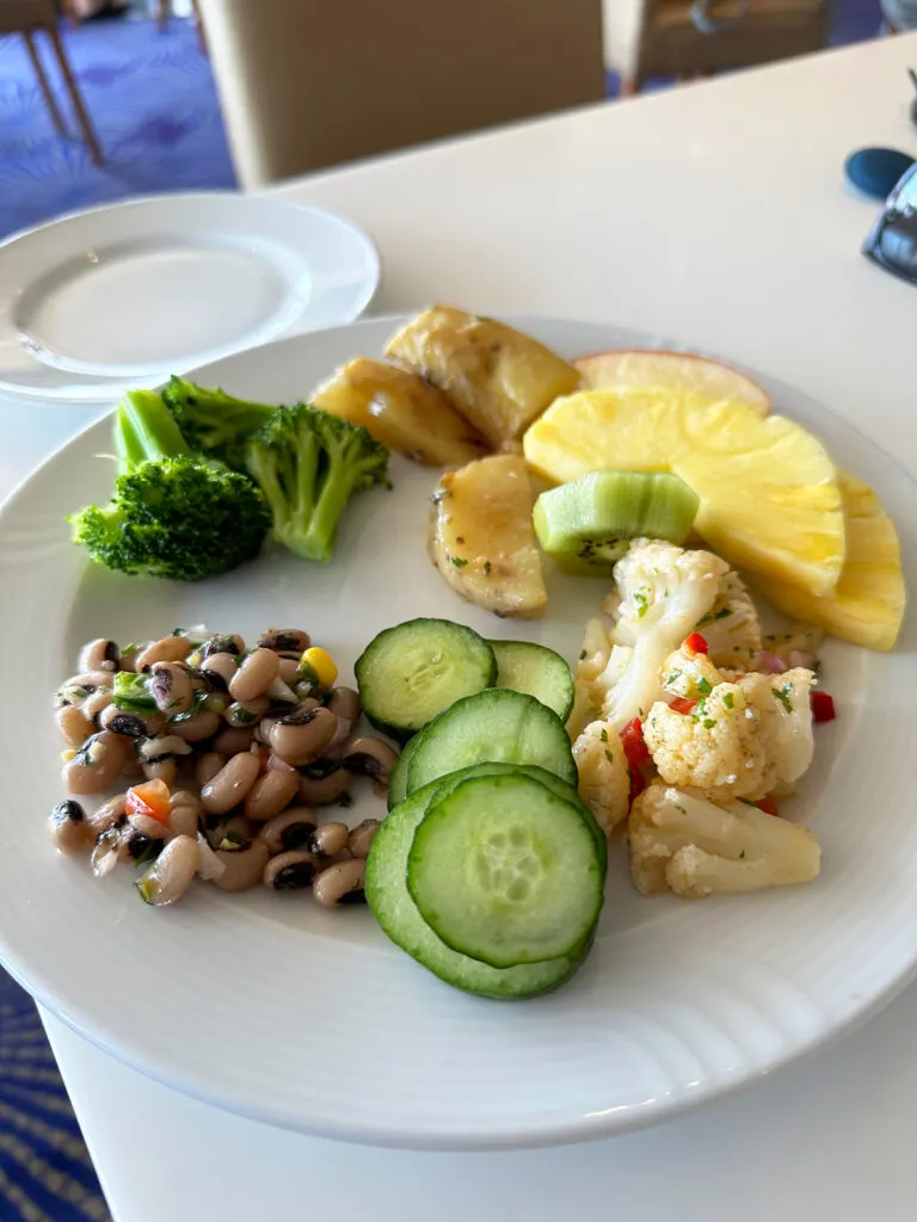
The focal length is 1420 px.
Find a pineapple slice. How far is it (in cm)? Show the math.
Position in the image: (721, 469)
Opposite edges: (553, 403), (844, 536)
Size in pixels = √((844 - 553)² + (536 - 403)²) = 320 px
Actual size ≈ 8.6 cm
Distance = focal length · actual size / size in pixels = 1420 · 8.6 / 320 = 38.2 cm
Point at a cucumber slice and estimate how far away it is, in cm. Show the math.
Position in the image: (420, 932)
Opposite edges: (376, 832), (516, 997)
Size in pixels = √((516 - 376)² + (997 - 832)²) = 216 px
Actual size ≈ 4.5 cm
Distance = focal length · actual size / size in pixels = 1420 · 4.5 / 216 = 29.6 cm
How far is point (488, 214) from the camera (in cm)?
52.2
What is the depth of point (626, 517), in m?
0.371
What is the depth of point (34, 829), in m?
0.322
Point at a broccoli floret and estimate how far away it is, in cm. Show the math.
Position in the image: (168, 504)
Opposite edges: (115, 448), (233, 567)
Size in pixels = √((233 - 115)² + (567 - 448)²) = 168 px
Actual size ≈ 4.5 cm
Distance = focal length · actual size / size in pixels = 1420 · 4.5 / 168 = 38.0 cm
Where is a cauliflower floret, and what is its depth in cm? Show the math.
Position in the image: (713, 846)
Opposite edges: (627, 835), (820, 858)
Size in pixels = √((820 - 627)² + (858 - 835)²) = 194 px
Actual size ≈ 4.3 cm
Distance = focal length · actual size / size in pixels = 1420 · 4.3 / 194 = 31.5 cm
